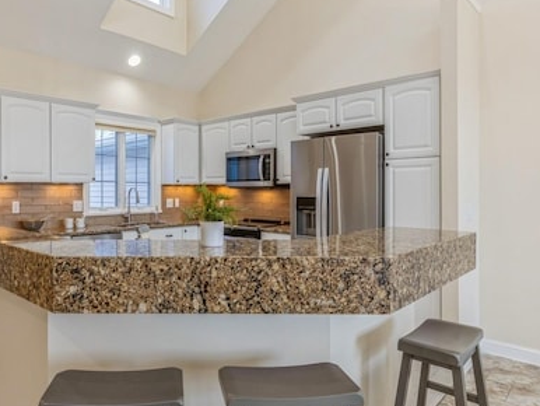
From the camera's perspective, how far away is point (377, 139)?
384 cm

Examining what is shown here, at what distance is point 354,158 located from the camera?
3974 mm

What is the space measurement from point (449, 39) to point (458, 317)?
2094 millimetres

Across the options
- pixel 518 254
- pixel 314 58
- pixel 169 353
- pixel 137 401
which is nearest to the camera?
pixel 137 401

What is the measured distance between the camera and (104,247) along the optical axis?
1431mm

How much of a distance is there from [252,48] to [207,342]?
461 cm

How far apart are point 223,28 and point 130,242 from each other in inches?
169

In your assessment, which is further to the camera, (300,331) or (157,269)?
(300,331)

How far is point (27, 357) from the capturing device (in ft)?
5.35

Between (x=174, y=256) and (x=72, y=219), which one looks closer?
(x=174, y=256)

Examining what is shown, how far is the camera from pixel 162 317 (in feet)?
5.04

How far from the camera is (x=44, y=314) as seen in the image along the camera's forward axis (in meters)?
1.50

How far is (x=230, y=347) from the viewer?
1579 millimetres

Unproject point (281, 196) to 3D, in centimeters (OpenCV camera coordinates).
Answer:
(12, -8, 537)

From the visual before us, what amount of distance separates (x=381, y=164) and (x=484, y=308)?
4.91ft

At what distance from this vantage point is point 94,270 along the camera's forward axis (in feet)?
4.03

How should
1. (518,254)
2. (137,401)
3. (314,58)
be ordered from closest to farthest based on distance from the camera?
(137,401) < (518,254) < (314,58)

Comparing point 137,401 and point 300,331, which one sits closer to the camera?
point 137,401

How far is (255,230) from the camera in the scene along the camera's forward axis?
4.86 meters

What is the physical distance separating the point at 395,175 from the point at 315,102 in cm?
114

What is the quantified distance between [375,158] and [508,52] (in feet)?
4.33

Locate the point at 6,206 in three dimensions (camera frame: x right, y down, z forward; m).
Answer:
(-2.69, 0.04, 3.95)

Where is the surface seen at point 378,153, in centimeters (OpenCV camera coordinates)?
(91, -44, 385)
